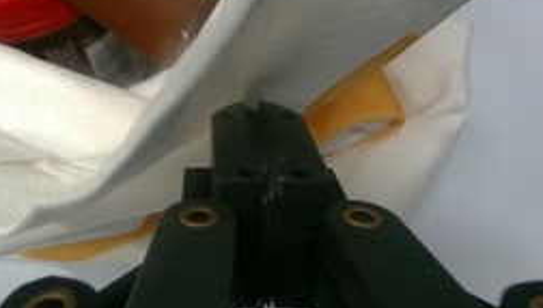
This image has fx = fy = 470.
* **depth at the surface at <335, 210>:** 3 in
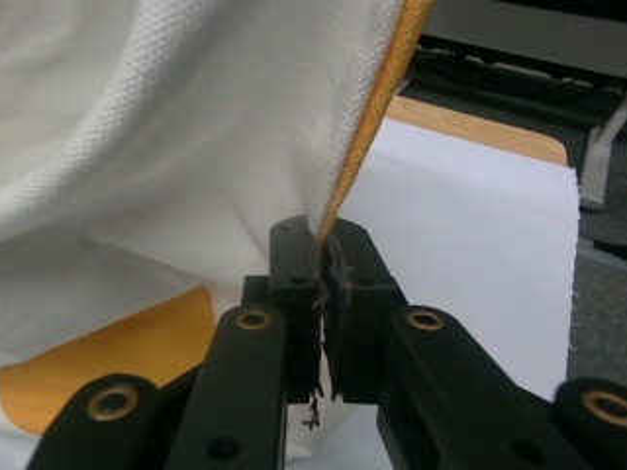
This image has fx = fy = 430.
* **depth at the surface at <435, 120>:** 18 in
